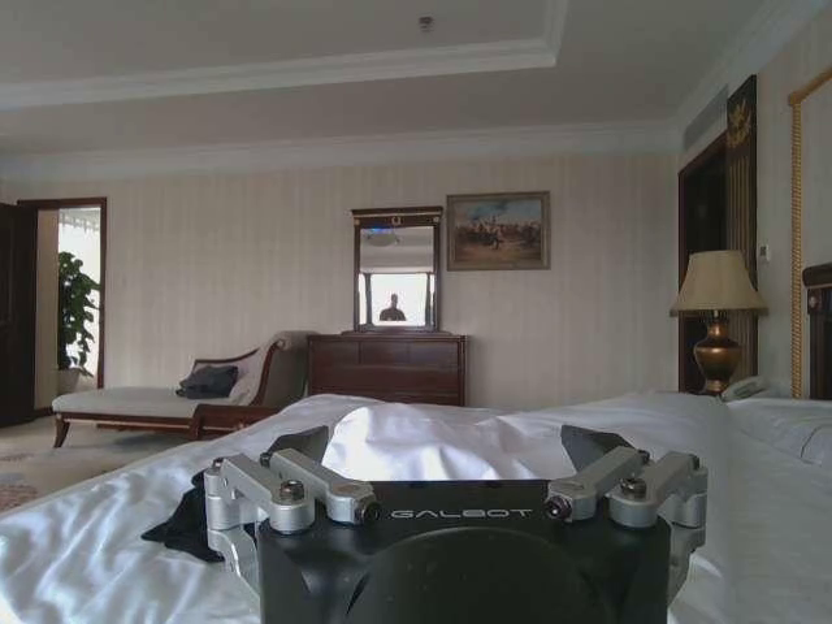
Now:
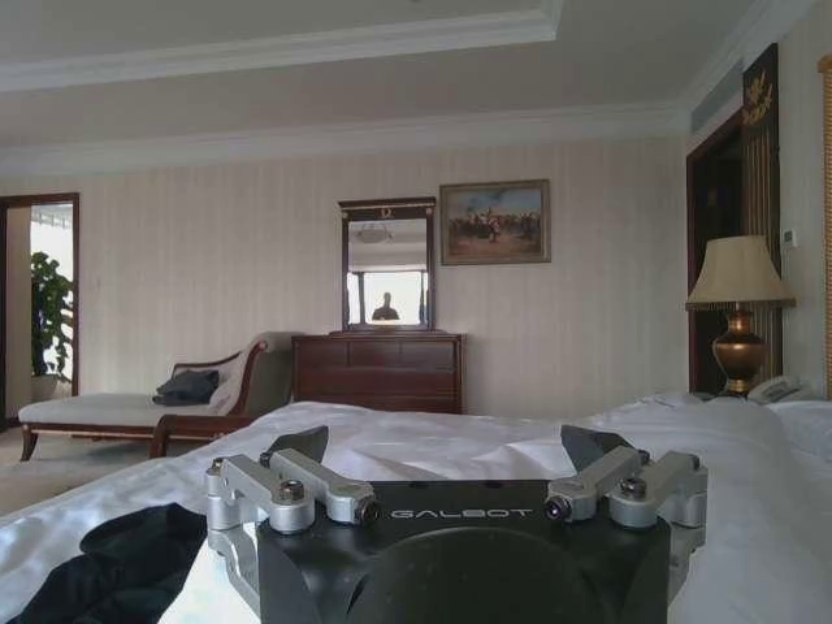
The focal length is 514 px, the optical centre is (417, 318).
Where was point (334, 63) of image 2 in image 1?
[351, 83]
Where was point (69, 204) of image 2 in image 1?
[96, 208]
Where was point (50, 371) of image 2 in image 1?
[72, 364]
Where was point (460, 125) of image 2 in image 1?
[467, 139]
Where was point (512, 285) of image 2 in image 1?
[514, 290]
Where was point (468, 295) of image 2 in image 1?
[472, 299]
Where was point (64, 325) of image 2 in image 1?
[86, 322]
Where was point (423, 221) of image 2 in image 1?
[430, 228]
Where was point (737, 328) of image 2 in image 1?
[716, 333]
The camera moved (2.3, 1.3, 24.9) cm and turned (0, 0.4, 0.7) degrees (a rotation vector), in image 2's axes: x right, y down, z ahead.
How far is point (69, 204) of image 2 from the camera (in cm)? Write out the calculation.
Match in image 1: (96, 208)
Lens distortion: small
With the camera's turn undone = (96, 208) rotated by (0, -0.4, -0.7) degrees = (90, 211)
Shift in x = 90 − 69 = 21 px
Pixels from centre = 90 − 417 = -327 px
Depth = (focal length × move right − pixels from centre × move ahead) ÷ shift = (514 × 2.3 − (-327) × 24.9) ÷ 21 = (1182.2 − (-8142.3)) ÷ 21 = 9324.5 ÷ 21 = 444.0 cm
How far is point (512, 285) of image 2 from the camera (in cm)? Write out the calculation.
Match in image 1: (514, 290)
Lens distortion: small
With the camera's turn undone = (514, 290) rotated by (0, -0.4, -0.7) degrees = (510, 289)
Shift in y = 289 − 285 = 4 px, too small to triangulate
Depth ≈ 376.7 cm
